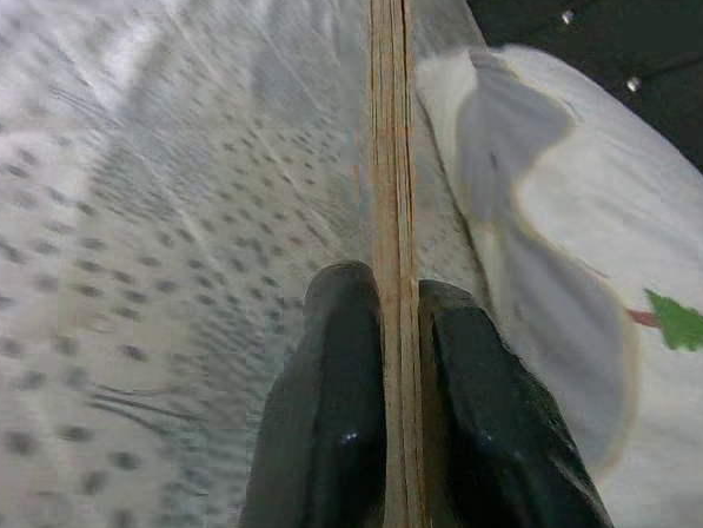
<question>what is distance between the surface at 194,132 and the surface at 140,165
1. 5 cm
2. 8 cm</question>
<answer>1. 5 cm</answer>
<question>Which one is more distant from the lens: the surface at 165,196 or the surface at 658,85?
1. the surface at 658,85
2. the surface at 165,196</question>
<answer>1. the surface at 658,85</answer>
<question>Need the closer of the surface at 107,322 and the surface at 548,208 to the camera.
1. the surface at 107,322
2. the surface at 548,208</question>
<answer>1. the surface at 107,322</answer>
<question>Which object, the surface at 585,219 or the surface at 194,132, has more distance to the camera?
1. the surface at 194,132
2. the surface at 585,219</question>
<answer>2. the surface at 585,219</answer>
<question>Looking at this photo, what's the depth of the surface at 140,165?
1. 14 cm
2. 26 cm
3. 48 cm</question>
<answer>2. 26 cm</answer>
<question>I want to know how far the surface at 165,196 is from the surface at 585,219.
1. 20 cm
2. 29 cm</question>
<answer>2. 29 cm</answer>
